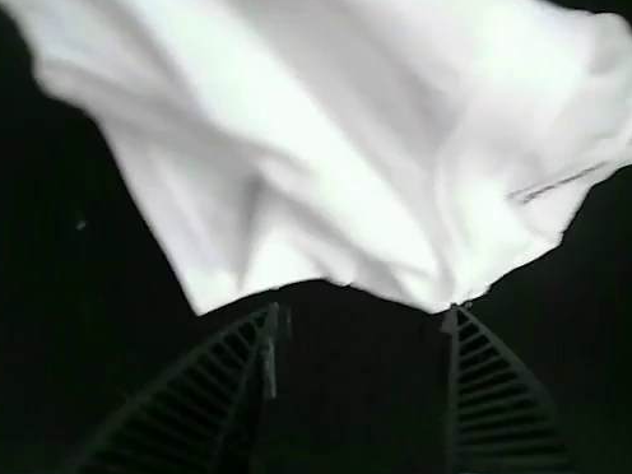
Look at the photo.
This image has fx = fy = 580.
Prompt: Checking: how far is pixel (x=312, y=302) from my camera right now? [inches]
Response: 8.8 inches, roughly.

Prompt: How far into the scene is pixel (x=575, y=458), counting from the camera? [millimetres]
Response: Roughly 85 millimetres from the viewpoint.

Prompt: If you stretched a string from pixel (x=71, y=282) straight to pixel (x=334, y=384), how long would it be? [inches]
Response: That's roughly 4.4 inches.

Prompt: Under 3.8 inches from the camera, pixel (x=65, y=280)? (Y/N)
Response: N

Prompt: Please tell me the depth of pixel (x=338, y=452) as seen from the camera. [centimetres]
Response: The depth is 25.8 centimetres.

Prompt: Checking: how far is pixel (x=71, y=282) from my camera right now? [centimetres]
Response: 22.0 centimetres.

